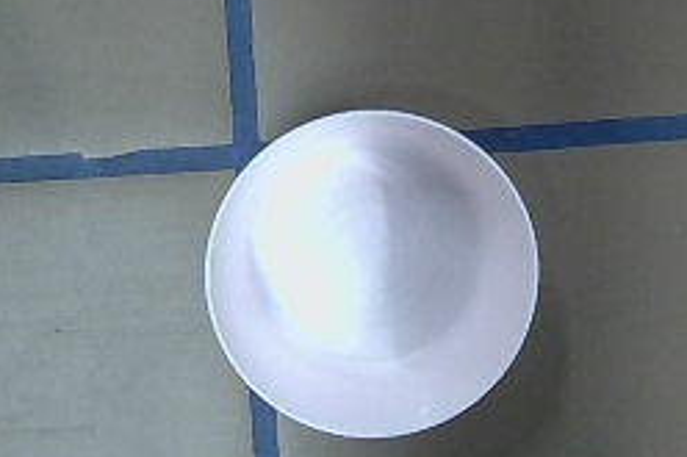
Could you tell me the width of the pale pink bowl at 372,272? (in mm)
Roughly 119 mm.
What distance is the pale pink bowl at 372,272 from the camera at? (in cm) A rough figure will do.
Roughly 50 cm.
